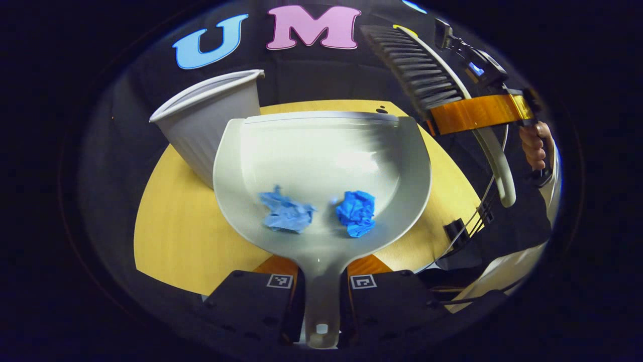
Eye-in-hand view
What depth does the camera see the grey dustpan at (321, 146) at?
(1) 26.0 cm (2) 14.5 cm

(2)

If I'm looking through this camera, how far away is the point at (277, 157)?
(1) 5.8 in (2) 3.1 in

(1)

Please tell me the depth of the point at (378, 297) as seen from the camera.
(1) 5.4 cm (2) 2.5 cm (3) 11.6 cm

(1)

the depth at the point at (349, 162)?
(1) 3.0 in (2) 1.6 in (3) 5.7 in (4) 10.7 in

(3)

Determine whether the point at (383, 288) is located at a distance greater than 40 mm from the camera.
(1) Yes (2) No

(1)

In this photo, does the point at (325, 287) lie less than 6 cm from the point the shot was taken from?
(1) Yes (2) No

(2)

